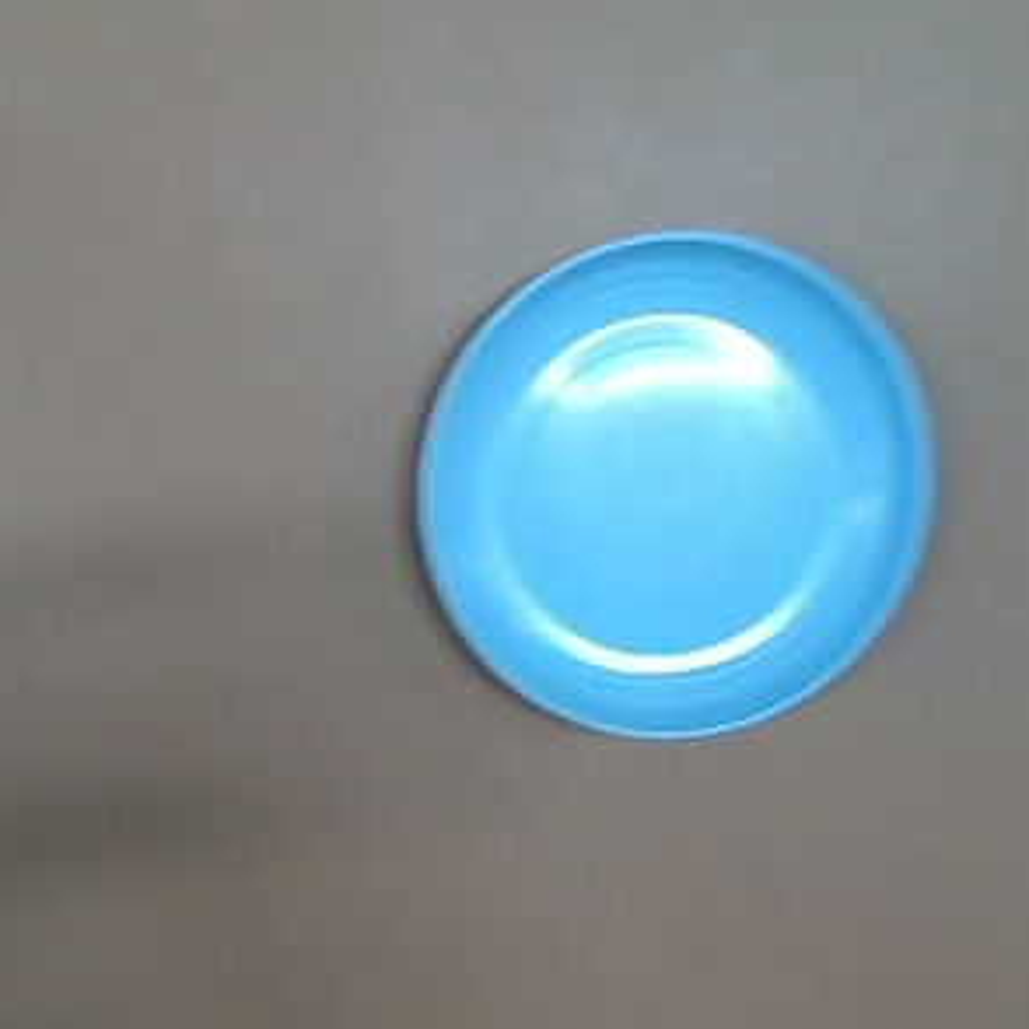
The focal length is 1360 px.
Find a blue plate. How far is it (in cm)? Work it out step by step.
Location: (680, 446)
Edges: (418, 486), (932, 486)
Size in the image = 932 − 418 = 514 px
Real size ≈ 20.0 cm
Depth = focal length × real size / size in the image = 1360 × 20.0 / 514 = 52.9 cm
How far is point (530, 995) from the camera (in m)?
0.598
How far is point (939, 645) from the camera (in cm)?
56.4
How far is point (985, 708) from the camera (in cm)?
56.9
